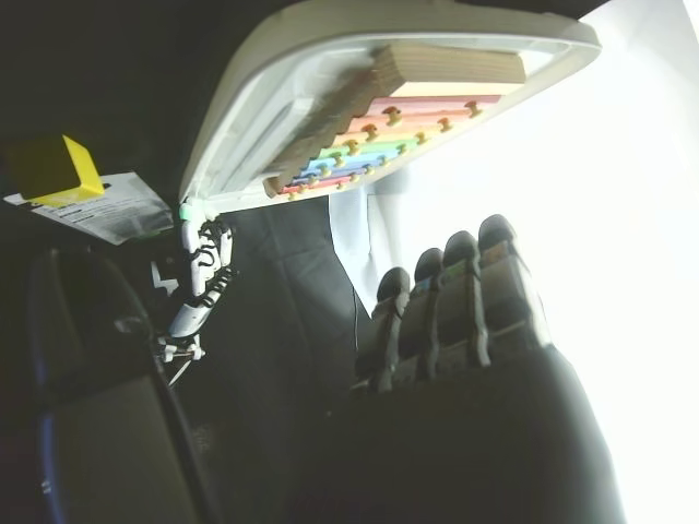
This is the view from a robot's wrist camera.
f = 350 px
the surface at <348, 332> depth from viewpoint	84.7 centimeters
